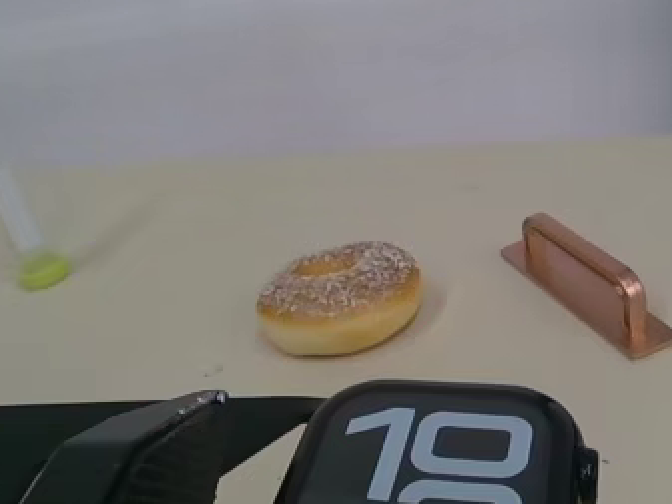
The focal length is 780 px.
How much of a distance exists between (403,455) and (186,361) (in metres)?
0.365

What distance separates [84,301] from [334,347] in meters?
0.205

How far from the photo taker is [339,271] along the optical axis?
0.435m

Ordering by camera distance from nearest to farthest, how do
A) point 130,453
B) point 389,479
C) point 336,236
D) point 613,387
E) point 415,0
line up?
point 130,453, point 389,479, point 613,387, point 336,236, point 415,0

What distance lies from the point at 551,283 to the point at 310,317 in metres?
0.134

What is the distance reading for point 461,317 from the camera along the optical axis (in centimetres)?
43.4

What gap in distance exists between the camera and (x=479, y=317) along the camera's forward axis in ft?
1.411

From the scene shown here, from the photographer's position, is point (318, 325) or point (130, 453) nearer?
point (130, 453)

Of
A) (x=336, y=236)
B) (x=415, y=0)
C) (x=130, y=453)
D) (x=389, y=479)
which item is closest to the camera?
(x=130, y=453)

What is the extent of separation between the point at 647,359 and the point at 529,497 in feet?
1.001

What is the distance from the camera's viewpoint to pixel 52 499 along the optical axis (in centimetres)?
6.9

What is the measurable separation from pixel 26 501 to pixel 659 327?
361mm

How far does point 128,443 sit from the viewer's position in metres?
0.076

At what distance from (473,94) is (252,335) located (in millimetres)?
444

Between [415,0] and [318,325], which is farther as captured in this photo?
[415,0]

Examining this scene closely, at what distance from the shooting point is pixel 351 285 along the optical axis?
421mm

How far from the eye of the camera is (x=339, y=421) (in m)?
0.109

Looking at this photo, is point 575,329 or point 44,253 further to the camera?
point 44,253

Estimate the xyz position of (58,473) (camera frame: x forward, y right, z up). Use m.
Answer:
(0.072, -0.025, -0.020)

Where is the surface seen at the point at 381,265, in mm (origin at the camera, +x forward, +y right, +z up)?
(433, 25, -8)

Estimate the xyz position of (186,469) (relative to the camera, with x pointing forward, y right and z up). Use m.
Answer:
(0.085, -0.016, -0.024)

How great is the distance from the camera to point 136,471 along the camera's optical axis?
7.3cm

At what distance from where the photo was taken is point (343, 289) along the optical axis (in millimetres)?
421
